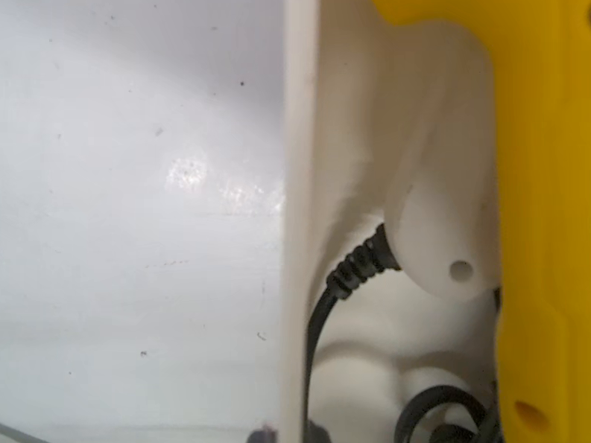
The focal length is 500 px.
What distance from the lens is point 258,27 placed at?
127 mm

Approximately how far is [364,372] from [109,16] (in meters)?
0.13

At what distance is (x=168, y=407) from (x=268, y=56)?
0.13 metres

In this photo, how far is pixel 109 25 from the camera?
12.9 cm

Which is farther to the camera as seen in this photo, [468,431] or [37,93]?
[468,431]

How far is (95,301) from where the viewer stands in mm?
173

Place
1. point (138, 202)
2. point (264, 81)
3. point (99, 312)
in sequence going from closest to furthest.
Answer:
point (264, 81) < point (138, 202) < point (99, 312)

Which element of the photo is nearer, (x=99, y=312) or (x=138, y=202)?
(x=138, y=202)

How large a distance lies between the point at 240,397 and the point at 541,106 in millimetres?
153

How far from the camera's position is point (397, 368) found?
163mm

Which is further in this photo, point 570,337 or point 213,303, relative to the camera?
point 213,303

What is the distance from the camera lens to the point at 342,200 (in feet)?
0.45

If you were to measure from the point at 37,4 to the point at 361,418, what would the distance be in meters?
0.15

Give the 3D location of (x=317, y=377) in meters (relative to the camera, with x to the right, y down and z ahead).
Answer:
(0.007, 0.047, 0.170)

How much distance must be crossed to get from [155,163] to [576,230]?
113 millimetres

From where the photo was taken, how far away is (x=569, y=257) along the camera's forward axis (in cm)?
7.0

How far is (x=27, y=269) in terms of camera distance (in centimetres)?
16.9

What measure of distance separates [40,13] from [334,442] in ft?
0.52

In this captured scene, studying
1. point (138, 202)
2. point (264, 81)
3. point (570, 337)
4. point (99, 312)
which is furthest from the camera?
point (99, 312)

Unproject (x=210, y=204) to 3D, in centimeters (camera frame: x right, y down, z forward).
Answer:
(-2.6, -0.5, 15.3)

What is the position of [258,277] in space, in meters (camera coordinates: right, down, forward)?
(-0.012, 0.016, 0.164)

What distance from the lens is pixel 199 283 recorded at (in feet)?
0.55

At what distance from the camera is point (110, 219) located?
6.21 inches
